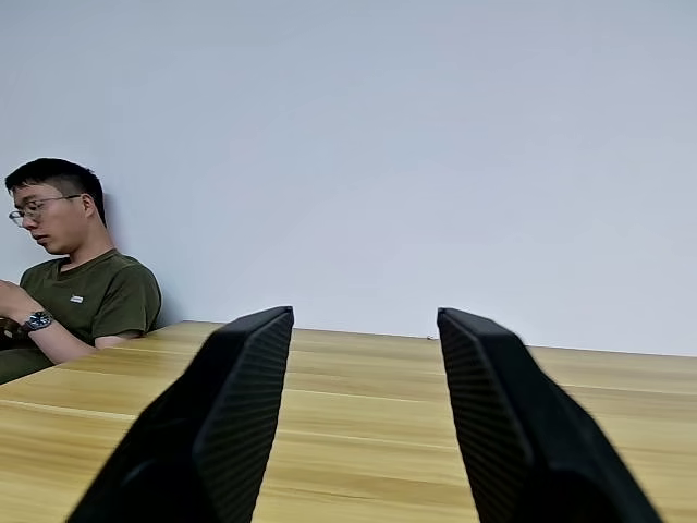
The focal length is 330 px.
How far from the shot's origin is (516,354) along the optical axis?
0.068 metres

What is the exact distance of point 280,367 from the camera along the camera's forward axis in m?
0.091

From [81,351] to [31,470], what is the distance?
0.460 m

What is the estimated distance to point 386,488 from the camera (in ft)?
1.193

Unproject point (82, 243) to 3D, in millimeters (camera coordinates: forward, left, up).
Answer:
(834, 689, 98)

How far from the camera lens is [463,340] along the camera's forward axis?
77mm

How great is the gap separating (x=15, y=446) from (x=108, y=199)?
73.7cm

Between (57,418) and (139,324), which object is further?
(139,324)

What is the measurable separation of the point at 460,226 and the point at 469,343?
31.88 inches

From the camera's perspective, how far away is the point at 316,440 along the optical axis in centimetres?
43.9

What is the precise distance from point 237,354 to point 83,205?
1.023m

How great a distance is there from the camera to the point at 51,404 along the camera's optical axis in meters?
0.464

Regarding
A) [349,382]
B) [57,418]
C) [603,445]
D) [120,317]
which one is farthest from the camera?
[120,317]

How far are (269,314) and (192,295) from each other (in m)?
0.949

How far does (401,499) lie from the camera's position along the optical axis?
13.72 inches

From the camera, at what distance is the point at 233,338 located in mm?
72

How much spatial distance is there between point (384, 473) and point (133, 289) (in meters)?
0.746

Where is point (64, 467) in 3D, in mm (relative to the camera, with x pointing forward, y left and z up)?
(348, 310, -199)

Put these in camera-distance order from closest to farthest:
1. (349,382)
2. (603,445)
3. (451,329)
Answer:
(603,445) → (451,329) → (349,382)

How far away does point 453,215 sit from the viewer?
827mm

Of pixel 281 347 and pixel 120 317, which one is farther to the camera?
pixel 120 317

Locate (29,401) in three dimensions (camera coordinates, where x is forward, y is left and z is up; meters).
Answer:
(0.466, 0.465, -0.171)

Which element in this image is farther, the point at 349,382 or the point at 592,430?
the point at 349,382
